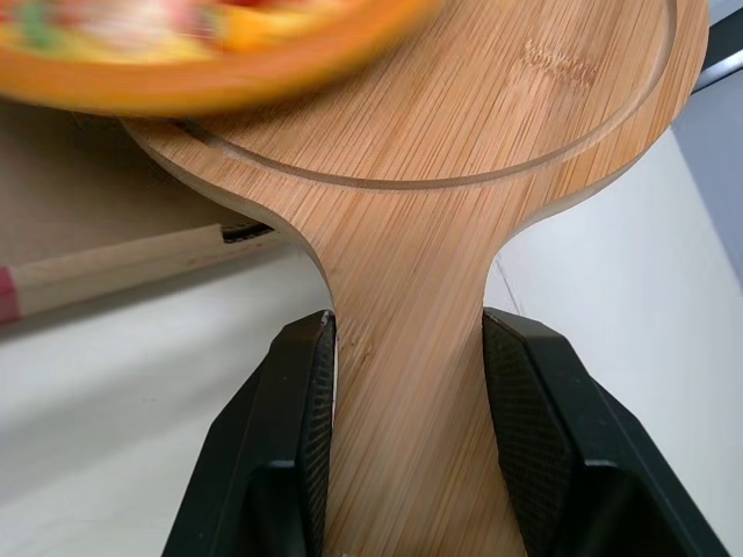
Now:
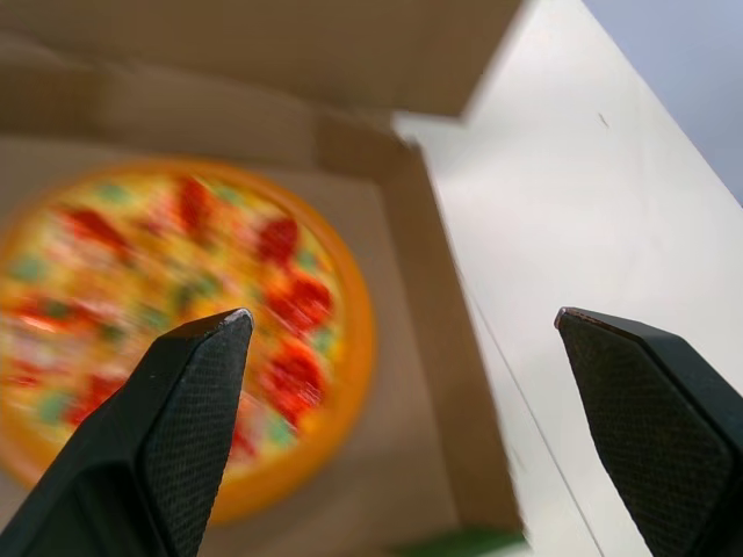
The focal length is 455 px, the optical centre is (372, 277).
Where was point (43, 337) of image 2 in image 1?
out of view
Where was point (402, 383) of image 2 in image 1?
hidden
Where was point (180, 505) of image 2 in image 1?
on the gripper
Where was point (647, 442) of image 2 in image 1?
on the gripper
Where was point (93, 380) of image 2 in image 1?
out of view
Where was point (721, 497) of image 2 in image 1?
on the gripper
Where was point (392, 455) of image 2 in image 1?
hidden
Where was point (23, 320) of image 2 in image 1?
out of view
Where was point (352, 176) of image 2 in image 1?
out of view
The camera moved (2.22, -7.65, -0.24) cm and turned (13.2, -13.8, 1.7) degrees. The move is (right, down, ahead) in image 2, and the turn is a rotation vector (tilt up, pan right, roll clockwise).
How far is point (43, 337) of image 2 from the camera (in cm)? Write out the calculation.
Same point in image 1: out of view, so can't triangulate
Depth ≈ 17.1 cm
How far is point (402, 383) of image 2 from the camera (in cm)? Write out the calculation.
Same point in image 1: hidden, so can't triangulate
Depth ≈ 23.9 cm
